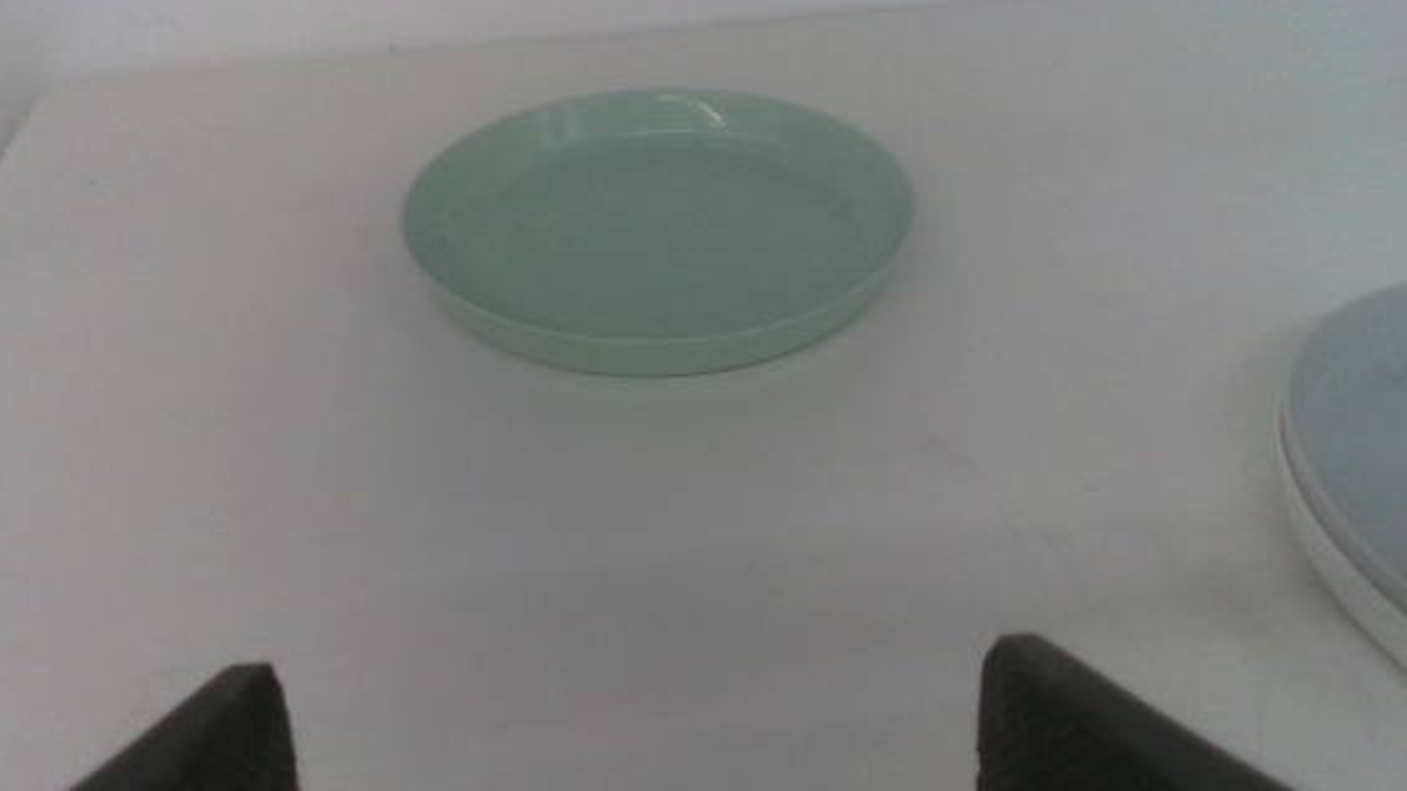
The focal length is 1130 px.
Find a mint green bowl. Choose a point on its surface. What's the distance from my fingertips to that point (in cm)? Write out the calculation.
Where the fingertips would meet: pixel (656, 718), depth ≈ 11.9 cm
Mint green bowl: pixel (659, 228), depth ≈ 43.3 cm
Ahead = object depth - fingertip depth = 43.3 - 11.9 = 31.4 cm
Right of the fingertips ≈ 1.1 cm
Down from the fingertips ≈ -11.3 cm
Distance = sqrt(ahead^2 + right^2 + down^2) = sqrt(31.4^2 + 1.1^2 + (-11.3)^2) = 33.4 cm
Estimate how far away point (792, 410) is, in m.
0.347
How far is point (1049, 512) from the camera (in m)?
0.307
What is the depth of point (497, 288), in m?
0.407
